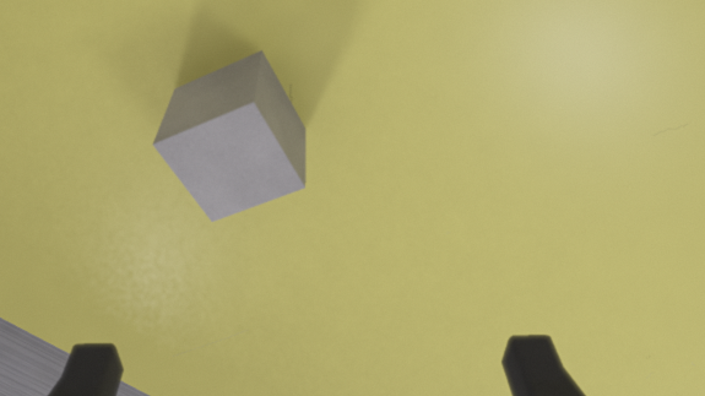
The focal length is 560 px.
Query: For alignment with the block near (234, 137), what lateral step should the arm take?
Result: Measured left/right from the fingertips, the block near (234, 137) sits 0.9 in left.
Query: My fingers vs point (323, 251): how far apart, left to right?
Result: In the left-right direction, point (323, 251) is displaced from the claw by 0.3 in right.
Query: How much space is there between your fingertips and point (633, 9)?
Result: Distance from the fingertips to point (633, 9): 6.7 in.
Query: How far does the TCP still need to travel forward to reach the level of the block near (234, 137)?
Result: Depth-wise, along the approach, the block near (234, 137) lies in front of the fingers by 3.4 in.
